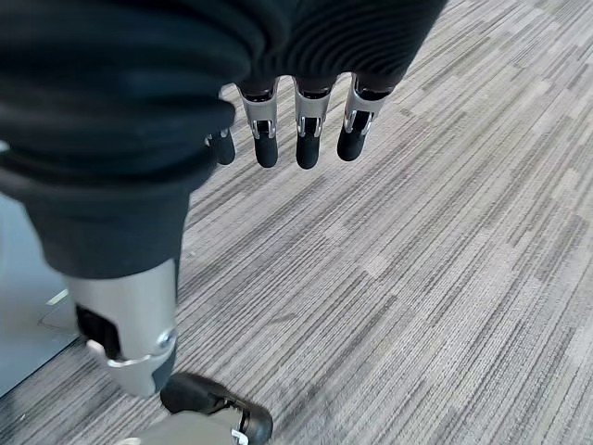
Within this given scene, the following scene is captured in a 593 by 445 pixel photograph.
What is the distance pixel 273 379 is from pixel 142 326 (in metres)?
0.462

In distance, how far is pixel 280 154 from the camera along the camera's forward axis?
70.2cm

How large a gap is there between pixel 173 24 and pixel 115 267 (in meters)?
0.046

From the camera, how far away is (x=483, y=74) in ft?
2.821

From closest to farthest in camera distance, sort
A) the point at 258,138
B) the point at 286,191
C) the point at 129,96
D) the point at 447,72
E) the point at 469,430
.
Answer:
1. the point at 129,96
2. the point at 258,138
3. the point at 469,430
4. the point at 286,191
5. the point at 447,72

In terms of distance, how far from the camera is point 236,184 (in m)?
0.655

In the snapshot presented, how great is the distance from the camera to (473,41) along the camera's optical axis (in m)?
0.941

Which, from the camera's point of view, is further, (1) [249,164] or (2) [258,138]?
(1) [249,164]

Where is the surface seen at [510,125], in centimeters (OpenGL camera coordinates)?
(59.8, 29.0, -76.0)

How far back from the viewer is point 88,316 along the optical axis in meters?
0.066

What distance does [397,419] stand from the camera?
0.461 meters

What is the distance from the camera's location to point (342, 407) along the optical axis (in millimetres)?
466

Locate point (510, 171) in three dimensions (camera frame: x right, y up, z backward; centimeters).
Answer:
(54.2, 15.3, -68.8)

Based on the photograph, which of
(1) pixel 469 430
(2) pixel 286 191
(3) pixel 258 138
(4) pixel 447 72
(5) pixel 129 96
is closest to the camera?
(5) pixel 129 96

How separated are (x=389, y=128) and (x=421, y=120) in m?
0.095

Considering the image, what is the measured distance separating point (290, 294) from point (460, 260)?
1.138 ft

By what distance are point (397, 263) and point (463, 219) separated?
192 millimetres

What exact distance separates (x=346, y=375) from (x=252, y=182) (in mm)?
431

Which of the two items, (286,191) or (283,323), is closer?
(283,323)

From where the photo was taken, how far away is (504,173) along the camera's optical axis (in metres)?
0.684

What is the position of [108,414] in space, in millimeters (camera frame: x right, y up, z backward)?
(-262, -271, -446)

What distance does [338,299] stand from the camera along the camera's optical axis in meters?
0.539

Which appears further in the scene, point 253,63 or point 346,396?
point 346,396
